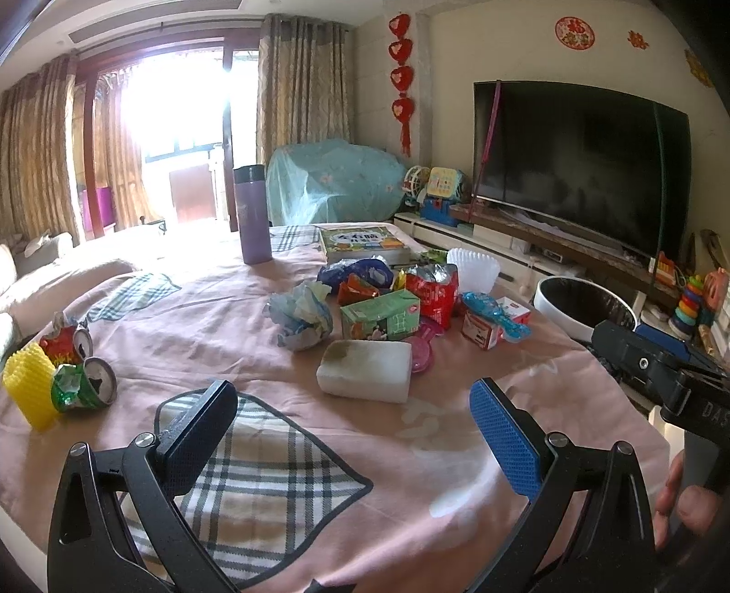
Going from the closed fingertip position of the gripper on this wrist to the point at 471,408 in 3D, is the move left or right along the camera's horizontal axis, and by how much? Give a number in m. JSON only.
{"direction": "right", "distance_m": 0.050}

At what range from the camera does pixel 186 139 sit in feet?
8.86

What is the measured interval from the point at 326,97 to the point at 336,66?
36.1 centimetres

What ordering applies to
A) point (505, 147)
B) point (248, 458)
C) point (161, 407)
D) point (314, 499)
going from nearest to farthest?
point (314, 499) → point (248, 458) → point (161, 407) → point (505, 147)

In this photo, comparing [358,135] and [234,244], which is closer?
[234,244]

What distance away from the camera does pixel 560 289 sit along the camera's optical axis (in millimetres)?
414

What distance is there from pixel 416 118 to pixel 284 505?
2.13 meters

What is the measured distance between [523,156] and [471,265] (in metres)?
1.21

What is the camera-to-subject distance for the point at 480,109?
1.15m

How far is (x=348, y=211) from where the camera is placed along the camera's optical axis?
167.3 centimetres

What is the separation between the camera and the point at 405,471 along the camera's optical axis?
0.17m

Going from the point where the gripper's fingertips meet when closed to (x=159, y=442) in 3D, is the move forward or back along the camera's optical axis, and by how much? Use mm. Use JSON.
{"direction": "back", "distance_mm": 69}

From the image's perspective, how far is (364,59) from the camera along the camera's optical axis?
192.7 centimetres

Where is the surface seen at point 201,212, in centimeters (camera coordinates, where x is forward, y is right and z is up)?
(312.5, -190.4, 111.8)

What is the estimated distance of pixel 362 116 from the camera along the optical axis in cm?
226.4

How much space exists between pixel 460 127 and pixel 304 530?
199.7 centimetres

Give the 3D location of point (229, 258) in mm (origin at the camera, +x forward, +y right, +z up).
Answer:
(558, -258, 89)

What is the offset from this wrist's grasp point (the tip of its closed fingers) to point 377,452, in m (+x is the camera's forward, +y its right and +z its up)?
(0.054, 0.020, -0.077)

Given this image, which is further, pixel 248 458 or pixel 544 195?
pixel 544 195

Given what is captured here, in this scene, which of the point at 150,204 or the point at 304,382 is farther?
the point at 150,204

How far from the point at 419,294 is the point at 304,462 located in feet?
0.68

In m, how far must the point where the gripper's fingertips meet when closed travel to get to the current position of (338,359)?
0.12

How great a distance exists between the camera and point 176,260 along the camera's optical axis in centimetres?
56.0

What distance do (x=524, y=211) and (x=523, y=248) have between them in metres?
0.27

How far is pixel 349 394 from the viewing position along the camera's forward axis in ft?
0.76

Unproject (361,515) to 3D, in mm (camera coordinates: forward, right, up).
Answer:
(142, 7, -138)

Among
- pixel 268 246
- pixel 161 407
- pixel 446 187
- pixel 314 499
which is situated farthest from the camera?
pixel 446 187
